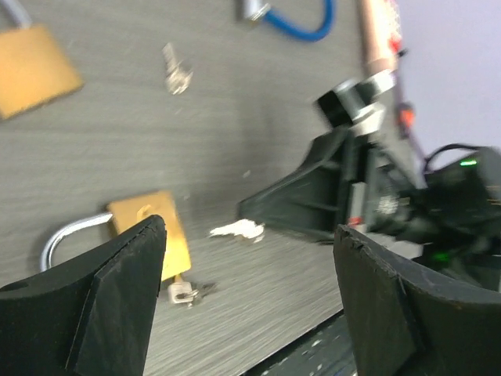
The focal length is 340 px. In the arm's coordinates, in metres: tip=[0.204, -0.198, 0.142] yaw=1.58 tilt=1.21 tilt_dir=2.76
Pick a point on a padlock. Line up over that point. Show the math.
Padlock: pixel (13, 62)
Where the gripper would land: (114, 237)
Gap right in the image: about -0.075 m
Gap up in the image: about 0.104 m
Image right, in the arm's axes = (cos(yaw), sin(yaw)) = (cos(1.58), sin(1.58)) = (-0.009, 1.000)
Image up, in the arm's axes = (-sin(yaw), cos(yaw)) = (-1.000, -0.009)
Move = gap right * image right + gap up * image up = -0.075 * (-0.009, 1.000) + 0.104 * (-1.000, -0.009) = (-0.103, -0.076) m
New position = tip + move = (0.204, -0.198) + (-0.103, -0.076) = (0.101, -0.274) m
Length of the move = sqrt((-0.103)^2 + (-0.076)^2) = 0.128 m
Lined up already (within 0.02 m)? 0.128 >= 0.02, so no
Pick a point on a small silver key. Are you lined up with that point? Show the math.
Small silver key: pixel (179, 70)
Where the gripper would land: (114, 237)
Gap right in the image: about 0.048 m
Gap up in the image: about 0.154 m
Image right, in the arm's axes = (cos(yaw), sin(yaw)) = (cos(1.58), sin(1.58)) = (-0.009, 1.000)
Image up, in the arm's axes = (-sin(yaw), cos(yaw)) = (-1.000, -0.009)
Move = gap right * image right + gap up * image up = 0.048 * (-0.009, 1.000) + 0.154 * (-1.000, -0.009) = (-0.154, 0.047) m
New position = tip + move = (0.204, -0.198) + (-0.154, 0.047) = (0.050, -0.151) m
Length of the move = sqrt((-0.154)^2 + 0.047^2) = 0.161 m
Lined up (within 0.02 m)? 0.161 >= 0.02, so no
